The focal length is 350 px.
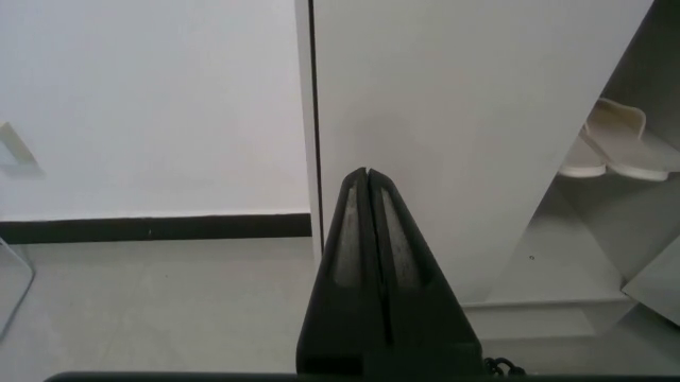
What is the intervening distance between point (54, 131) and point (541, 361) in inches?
33.99

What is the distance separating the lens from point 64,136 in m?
0.562

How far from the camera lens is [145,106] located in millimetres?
532

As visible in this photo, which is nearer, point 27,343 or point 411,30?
point 411,30

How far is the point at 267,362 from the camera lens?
1.821 ft

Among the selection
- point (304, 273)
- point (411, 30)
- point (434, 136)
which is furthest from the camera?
point (304, 273)

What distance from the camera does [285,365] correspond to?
0.550 metres

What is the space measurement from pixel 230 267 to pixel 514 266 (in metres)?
0.504

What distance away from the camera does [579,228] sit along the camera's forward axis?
581mm

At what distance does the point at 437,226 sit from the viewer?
1.143ft

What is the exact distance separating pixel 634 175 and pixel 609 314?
291mm

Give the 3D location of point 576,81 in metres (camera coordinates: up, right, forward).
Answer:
(0.083, 0.173, 0.250)

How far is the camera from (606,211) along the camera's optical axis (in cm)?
54.9

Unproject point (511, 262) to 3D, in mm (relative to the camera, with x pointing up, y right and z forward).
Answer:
(-102, 266, 530)

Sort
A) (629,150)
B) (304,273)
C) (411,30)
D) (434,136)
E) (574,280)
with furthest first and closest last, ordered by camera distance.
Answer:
(304,273)
(574,280)
(629,150)
(434,136)
(411,30)

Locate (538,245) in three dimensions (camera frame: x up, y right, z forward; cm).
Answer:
(-8.0, 32.1, 55.5)

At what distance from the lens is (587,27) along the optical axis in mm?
224

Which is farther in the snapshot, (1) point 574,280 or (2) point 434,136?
(1) point 574,280

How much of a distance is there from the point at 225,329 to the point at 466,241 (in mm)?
436

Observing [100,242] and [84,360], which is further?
[100,242]

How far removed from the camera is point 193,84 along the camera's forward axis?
51.1cm

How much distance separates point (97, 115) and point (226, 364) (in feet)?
1.445

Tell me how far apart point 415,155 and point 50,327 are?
0.691 m
